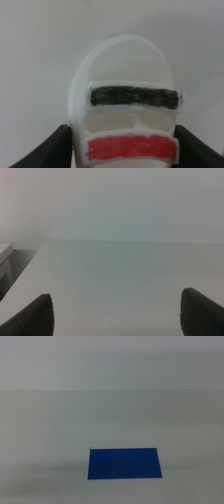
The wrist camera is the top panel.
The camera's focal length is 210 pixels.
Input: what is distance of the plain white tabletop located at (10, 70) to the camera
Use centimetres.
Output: 12.5
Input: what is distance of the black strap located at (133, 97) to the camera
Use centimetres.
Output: 8.9
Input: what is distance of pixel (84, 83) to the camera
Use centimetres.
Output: 10.1
